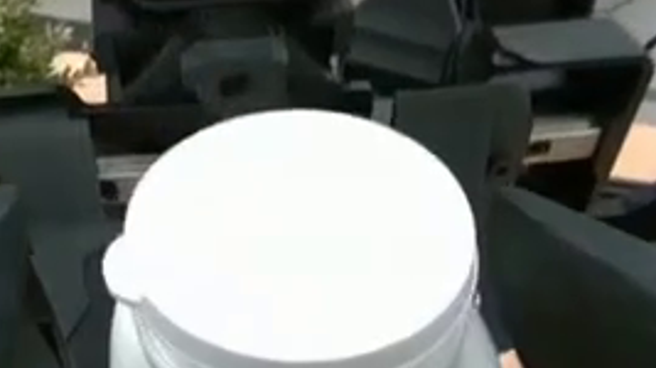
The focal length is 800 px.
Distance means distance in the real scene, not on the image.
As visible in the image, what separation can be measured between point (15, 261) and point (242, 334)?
1.36 inches

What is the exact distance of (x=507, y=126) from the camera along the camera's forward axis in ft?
0.570

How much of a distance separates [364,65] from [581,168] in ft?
1.055

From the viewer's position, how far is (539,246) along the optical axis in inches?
3.96

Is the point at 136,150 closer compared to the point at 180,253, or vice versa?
the point at 180,253

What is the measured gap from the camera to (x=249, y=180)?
0.094 metres

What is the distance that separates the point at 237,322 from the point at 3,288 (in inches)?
1.21

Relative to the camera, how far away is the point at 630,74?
0.188 meters

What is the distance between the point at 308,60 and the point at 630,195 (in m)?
0.432

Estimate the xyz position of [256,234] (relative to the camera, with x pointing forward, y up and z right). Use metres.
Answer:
(0.089, -0.005, -0.008)

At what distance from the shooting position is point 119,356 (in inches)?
3.78

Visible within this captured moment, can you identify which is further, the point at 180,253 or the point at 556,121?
the point at 556,121

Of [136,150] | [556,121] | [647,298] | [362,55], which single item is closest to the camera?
[647,298]

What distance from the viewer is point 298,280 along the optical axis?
0.085m

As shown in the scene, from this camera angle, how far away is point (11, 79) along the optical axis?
0.437 m

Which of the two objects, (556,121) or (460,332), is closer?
(460,332)

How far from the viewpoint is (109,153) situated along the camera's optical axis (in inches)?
6.91

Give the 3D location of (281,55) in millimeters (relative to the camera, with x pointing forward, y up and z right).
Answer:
(178, 29, -11)

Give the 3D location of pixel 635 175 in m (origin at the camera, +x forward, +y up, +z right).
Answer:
(0.624, 0.009, 0.216)

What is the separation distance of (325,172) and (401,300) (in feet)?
0.061

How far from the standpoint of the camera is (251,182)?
3.69 inches

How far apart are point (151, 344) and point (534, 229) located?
4.7 cm

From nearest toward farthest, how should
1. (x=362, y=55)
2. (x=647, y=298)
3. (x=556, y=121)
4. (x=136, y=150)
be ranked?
1. (x=647, y=298)
2. (x=136, y=150)
3. (x=556, y=121)
4. (x=362, y=55)
